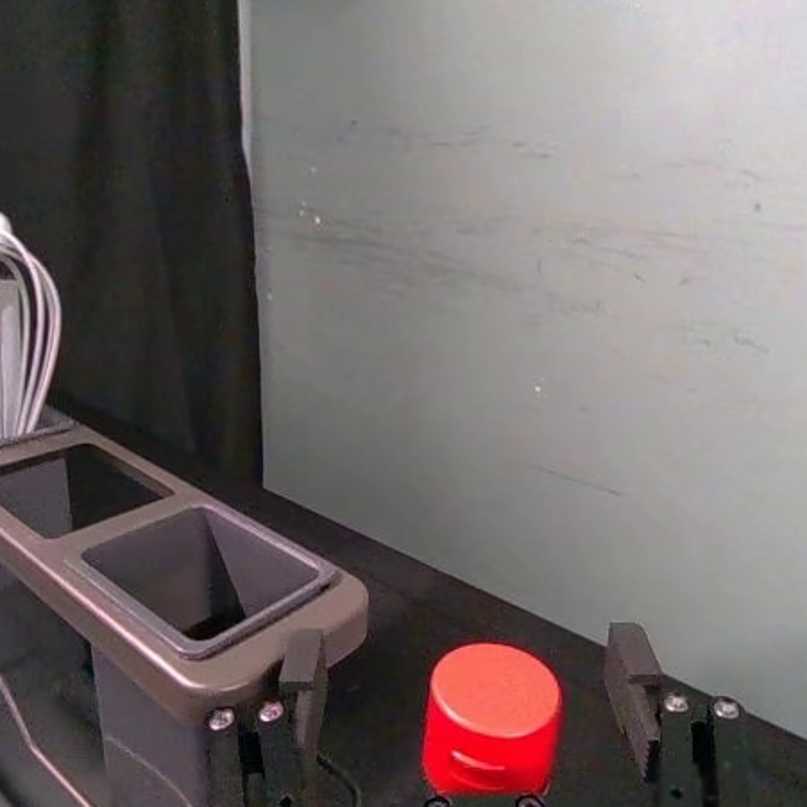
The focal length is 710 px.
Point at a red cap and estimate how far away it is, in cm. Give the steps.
Location: (494, 707)
Endpoints: (425, 718), (561, 725)
Span in the image = sqrt((561 - 425)^2 + (725 - 718)^2) = 136 px
Real span: about 2.9 cm
Distance = focal length * real span / span in the image = 710 * 2.9 / 136 = 15.1 cm
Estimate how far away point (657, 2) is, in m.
0.603
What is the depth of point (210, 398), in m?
0.999
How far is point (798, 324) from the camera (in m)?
0.604
